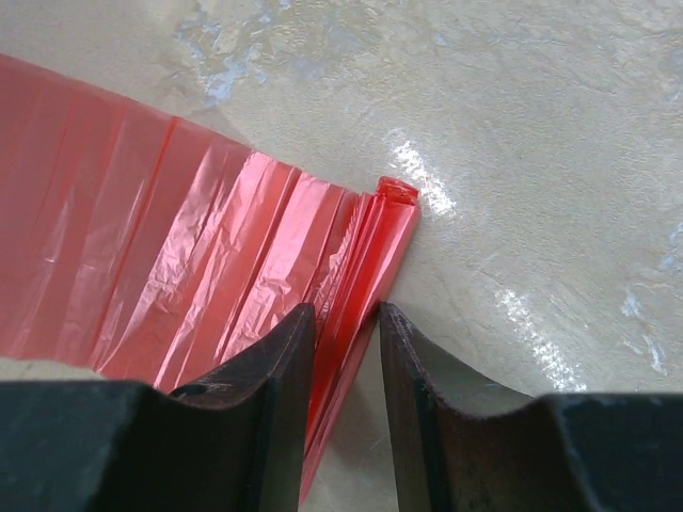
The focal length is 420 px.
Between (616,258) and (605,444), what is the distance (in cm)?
12.9

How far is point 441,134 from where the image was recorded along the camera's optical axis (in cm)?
15.3

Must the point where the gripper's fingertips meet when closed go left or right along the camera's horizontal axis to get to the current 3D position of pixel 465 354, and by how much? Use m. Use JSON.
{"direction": "right", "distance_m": 0.042}

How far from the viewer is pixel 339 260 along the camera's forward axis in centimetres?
15.5

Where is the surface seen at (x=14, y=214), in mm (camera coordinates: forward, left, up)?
(182, 147, 21)

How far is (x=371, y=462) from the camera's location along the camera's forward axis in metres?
0.152

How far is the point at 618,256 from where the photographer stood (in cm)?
13.8

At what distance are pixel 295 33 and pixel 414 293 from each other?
115 millimetres

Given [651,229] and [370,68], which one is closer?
[651,229]

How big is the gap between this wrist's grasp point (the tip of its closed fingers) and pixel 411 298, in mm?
24

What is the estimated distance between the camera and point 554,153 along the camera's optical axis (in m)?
0.144

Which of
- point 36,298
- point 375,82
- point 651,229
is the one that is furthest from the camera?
point 36,298

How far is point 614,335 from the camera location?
0.448ft

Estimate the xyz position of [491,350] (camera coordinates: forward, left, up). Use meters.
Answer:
(0.145, -0.049, -0.030)

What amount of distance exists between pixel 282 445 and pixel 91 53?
0.201 meters

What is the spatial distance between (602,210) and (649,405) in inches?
4.98

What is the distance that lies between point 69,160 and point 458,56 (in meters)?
0.167

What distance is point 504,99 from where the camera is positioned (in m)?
0.149

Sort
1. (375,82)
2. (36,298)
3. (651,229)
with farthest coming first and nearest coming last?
(36,298), (375,82), (651,229)

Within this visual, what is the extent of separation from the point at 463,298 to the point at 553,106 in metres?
0.074

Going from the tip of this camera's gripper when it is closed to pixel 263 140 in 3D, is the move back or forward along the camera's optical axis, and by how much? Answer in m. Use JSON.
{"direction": "forward", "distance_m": 0.019}

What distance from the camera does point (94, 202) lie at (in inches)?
6.95

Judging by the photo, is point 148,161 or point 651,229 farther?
point 148,161

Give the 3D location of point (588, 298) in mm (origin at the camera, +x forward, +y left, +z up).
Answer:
(139, -80, -12)

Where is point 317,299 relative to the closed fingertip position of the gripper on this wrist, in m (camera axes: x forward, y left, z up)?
(0.007, 0.011, 0.004)

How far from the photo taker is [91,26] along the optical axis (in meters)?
0.191
